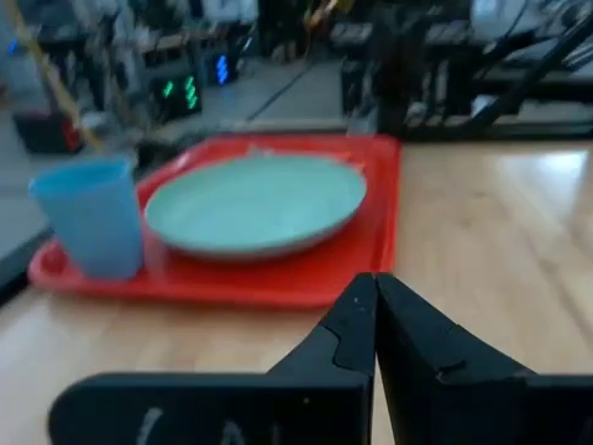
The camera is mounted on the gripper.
distance from camera to the spot at pixel 106,279 in cm?
39.8 centimeters.
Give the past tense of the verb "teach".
Taught
Please tell me the depth of the tray seen at 235,283 as seen from the camera. Report lengths in cm.
37.6 centimeters.
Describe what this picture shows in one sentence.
A blurry view from a gripper shows a blue cup and a pale teal plate on a red tray, set on a light wooden table with dark equipment behind it.
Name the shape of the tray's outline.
Rectangular with rounded corners
distance from camera to the plate seen at 252,203 in cm?
52.4 centimeters.
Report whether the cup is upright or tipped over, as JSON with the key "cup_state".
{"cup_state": "upright"}
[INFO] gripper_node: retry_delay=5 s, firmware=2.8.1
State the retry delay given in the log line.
5 s
Give me the range from the camera to the spot at pixel 230,108. Report lengths in cm.
476.5 centimeters.
